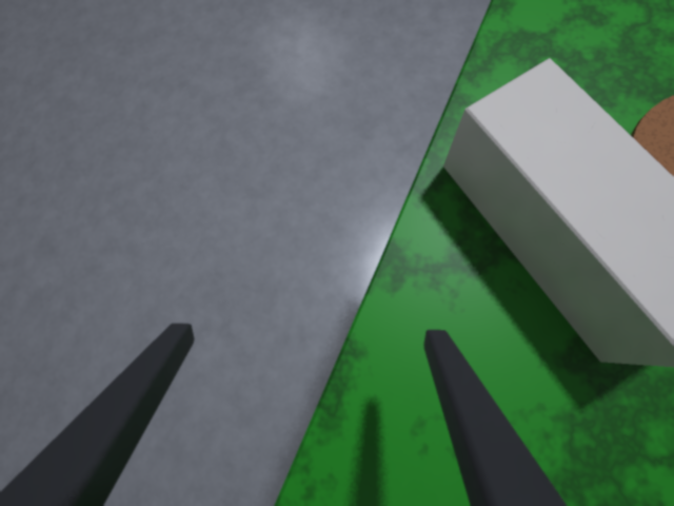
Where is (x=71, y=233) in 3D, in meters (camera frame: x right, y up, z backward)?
(-0.993, 0.073, -1.275)

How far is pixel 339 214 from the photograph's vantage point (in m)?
1.179

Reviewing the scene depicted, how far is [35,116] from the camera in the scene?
1.442m

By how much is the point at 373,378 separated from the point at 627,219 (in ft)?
0.454

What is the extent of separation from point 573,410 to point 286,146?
48.73 inches

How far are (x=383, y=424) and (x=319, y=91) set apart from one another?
1350mm

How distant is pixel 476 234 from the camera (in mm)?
203

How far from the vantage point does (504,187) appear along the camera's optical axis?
6.66 inches

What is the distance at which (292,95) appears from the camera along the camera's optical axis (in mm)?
1330

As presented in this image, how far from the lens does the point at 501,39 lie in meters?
0.237

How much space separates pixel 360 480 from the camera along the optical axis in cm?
17.6

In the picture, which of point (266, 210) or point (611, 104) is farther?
point (266, 210)

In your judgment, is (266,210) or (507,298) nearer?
(507,298)

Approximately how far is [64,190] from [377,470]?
1.619m

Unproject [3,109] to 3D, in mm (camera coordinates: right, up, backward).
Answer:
(-1438, 620, -1472)

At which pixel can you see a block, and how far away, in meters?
[576, 210], 0.145 meters

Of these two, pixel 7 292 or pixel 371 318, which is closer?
pixel 371 318

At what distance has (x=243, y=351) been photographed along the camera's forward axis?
3.584 ft
